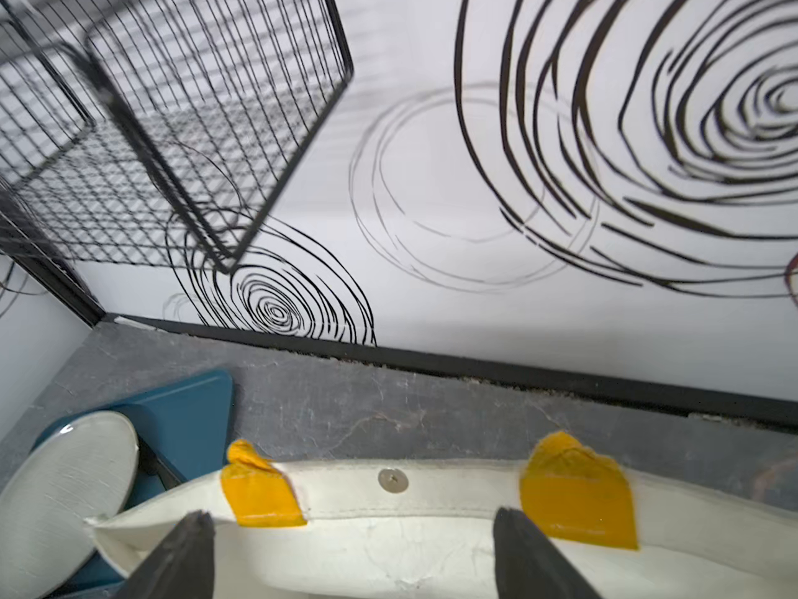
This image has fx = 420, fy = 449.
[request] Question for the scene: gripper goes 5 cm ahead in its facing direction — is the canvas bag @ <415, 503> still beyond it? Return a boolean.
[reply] True
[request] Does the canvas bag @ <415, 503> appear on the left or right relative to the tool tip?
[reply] Right
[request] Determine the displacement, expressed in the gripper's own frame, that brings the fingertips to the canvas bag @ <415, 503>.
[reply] Right: 2.7 cm, down: 7.5 cm, forward: 6.6 cm
